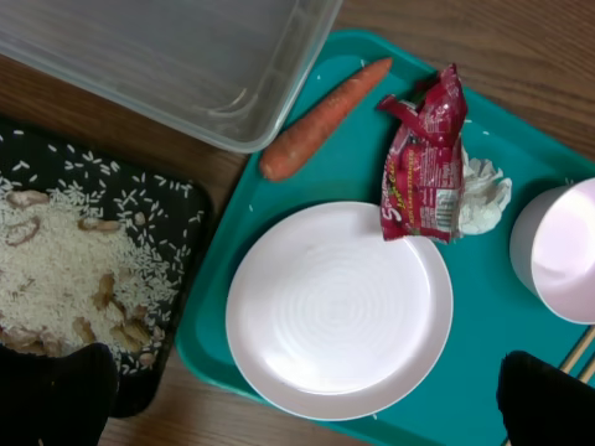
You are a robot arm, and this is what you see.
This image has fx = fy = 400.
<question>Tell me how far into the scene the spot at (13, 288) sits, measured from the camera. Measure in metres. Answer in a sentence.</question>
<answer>The distance between the lens and the spot at (13, 288) is 0.306 metres.</answer>
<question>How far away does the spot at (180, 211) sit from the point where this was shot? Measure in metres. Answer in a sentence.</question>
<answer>The estimated depth of the spot at (180, 211) from the camera is 0.317 metres.</answer>
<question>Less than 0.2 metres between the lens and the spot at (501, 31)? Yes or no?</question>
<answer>No.</answer>
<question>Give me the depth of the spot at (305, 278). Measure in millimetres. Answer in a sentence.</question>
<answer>Seen from the camera, the spot at (305, 278) lies at a depth of 332 millimetres.</answer>
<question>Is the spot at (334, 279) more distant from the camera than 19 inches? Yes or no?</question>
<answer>No.</answer>
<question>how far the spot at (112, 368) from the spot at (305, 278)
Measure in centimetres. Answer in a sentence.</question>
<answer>The real-world distance between the spot at (112, 368) and the spot at (305, 278) is approximately 24.1 centimetres.</answer>
